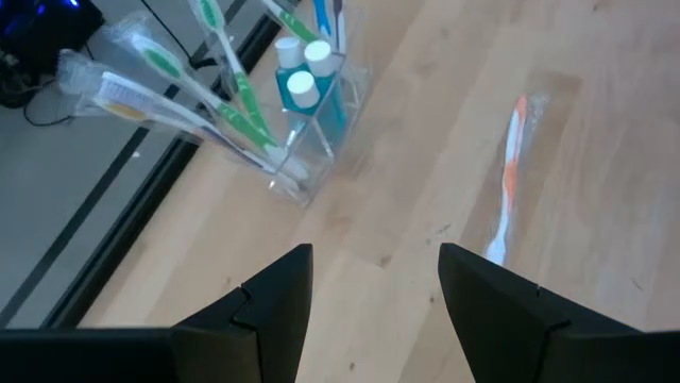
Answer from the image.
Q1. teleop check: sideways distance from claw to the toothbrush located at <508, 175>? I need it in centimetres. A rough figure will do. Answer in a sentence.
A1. I'd say 14 centimetres to the right.

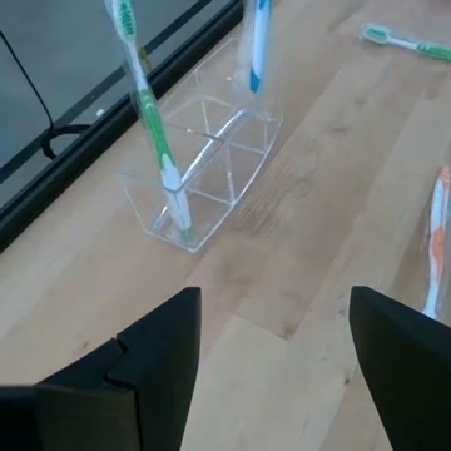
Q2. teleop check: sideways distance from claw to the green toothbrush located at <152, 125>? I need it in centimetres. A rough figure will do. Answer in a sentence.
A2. I'd say 8 centimetres to the left.

